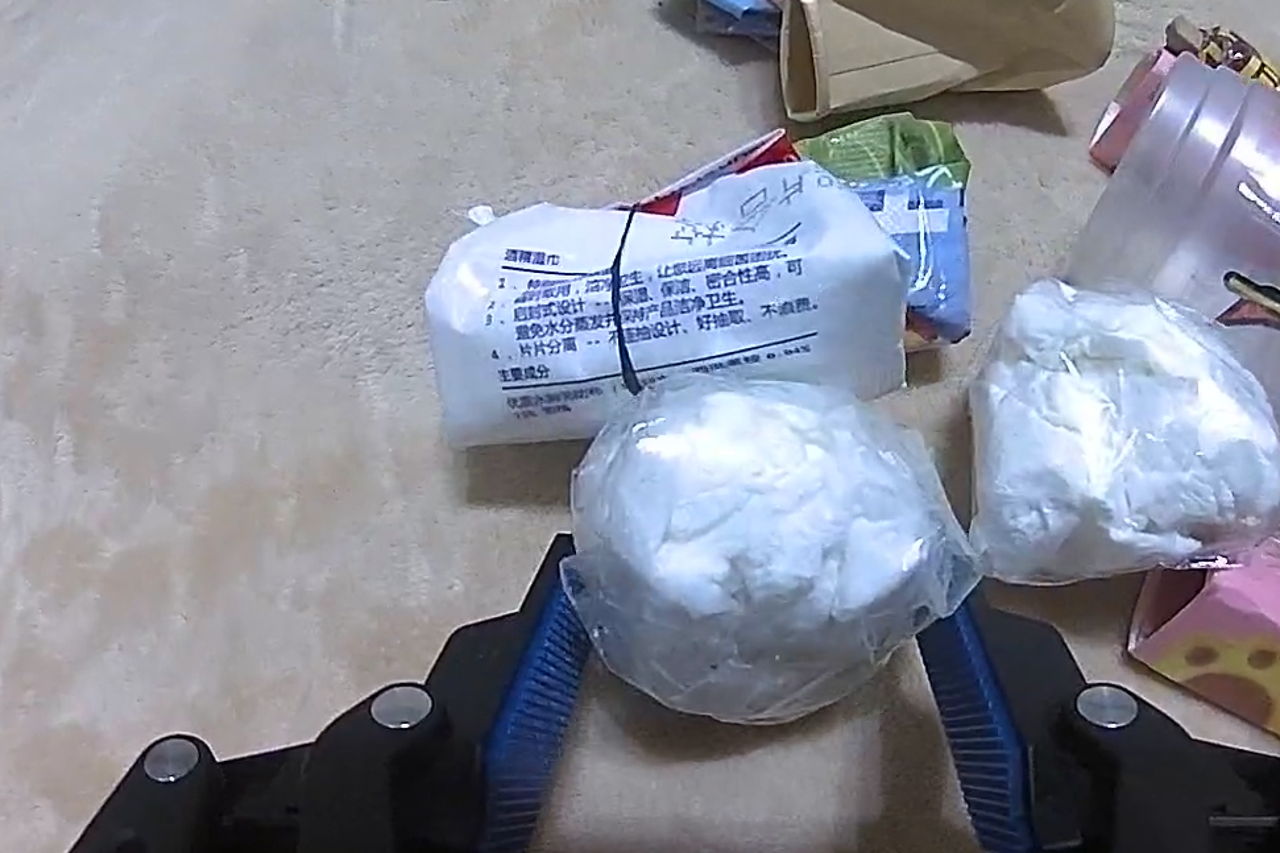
How wide does the white plastic bag seen at (766, 535) measure? Round it. Answer: 0.05 meters
What is the depth value of the white plastic bag seen at (766, 535)? Round it. Answer: 0.09 meters
